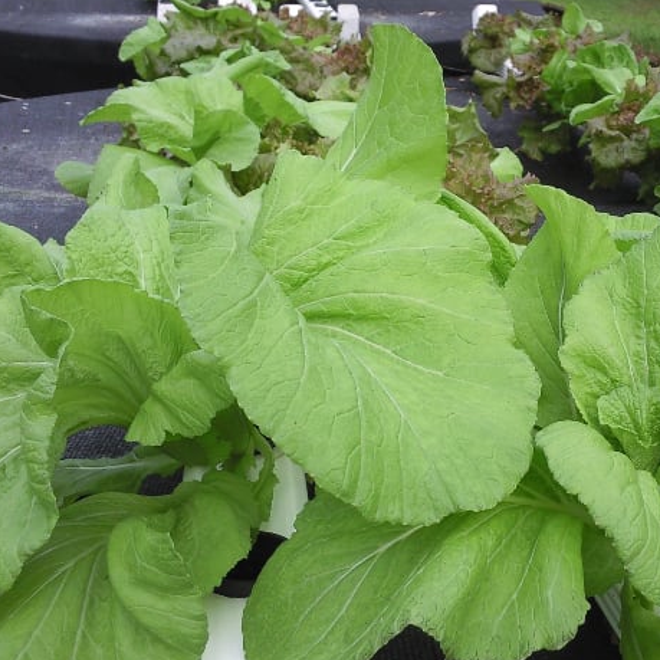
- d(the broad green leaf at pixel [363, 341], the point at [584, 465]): 159 mm
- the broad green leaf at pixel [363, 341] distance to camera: 994 mm
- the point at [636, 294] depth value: 1042 mm
